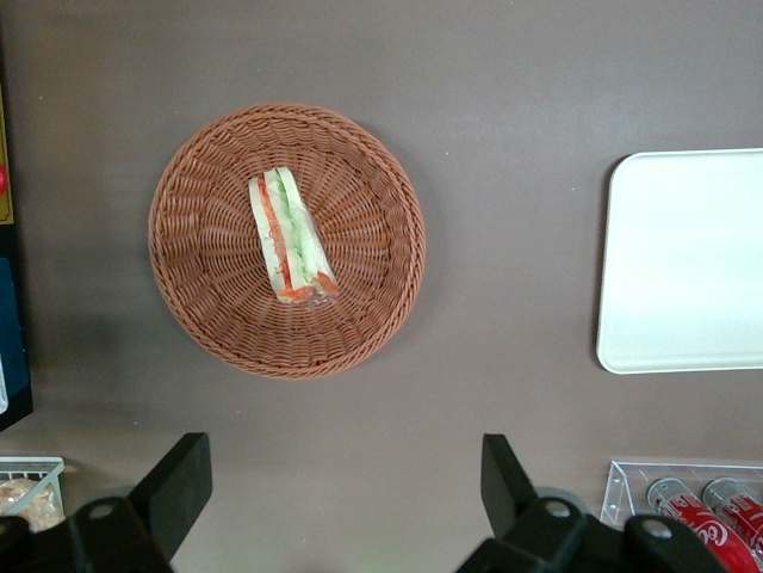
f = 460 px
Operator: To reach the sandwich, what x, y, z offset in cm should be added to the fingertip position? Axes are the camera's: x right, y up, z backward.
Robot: (-7.9, 10.7, -28.2)
